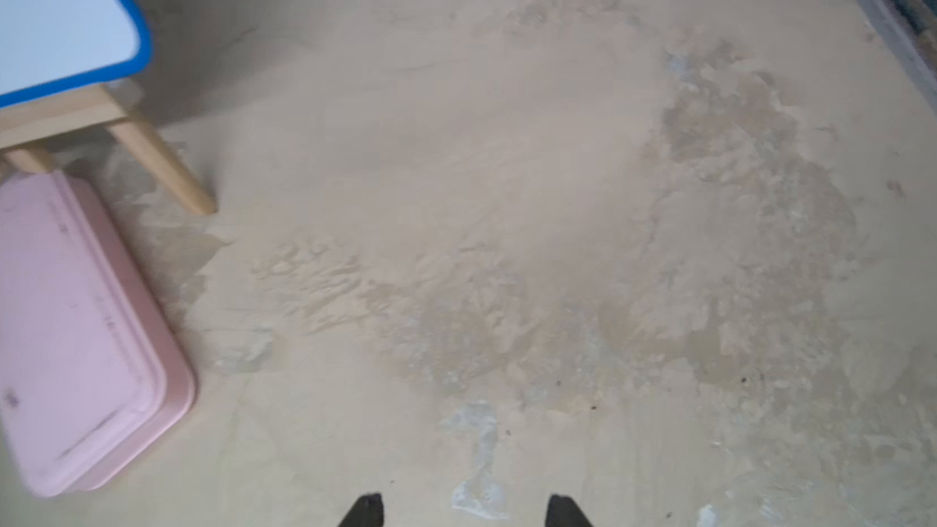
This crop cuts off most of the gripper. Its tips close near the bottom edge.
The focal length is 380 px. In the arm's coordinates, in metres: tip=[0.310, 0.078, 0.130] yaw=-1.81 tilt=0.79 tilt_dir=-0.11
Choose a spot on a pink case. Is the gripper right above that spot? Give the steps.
Pink case: at (85, 368)
Going straight down, the gripper lands at: (492, 478)
Gap right in the image ≈ -0.234 m
Gap up in the image ≈ 0.053 m
Image right, in the arm's axes = (cos(yaw), sin(yaw)) = (cos(-1.81), sin(-1.81)) = (-0.237, -0.972)
Image up, in the arm's axes = (-sin(yaw), cos(yaw)) = (0.972, -0.237)
Move = gap right * image right + gap up * image up = -0.234 * (-0.237, -0.972) + 0.053 * (0.972, -0.237) = (0.107, 0.215) m
New position = tip + move = (0.310, 0.078) + (0.107, 0.215) = (0.417, 0.293) m
Length of the move = sqrt(0.107^2 + 0.215^2) = 0.240 m
Lined up (within 0.02 m)? 0.240 >= 0.02, so no
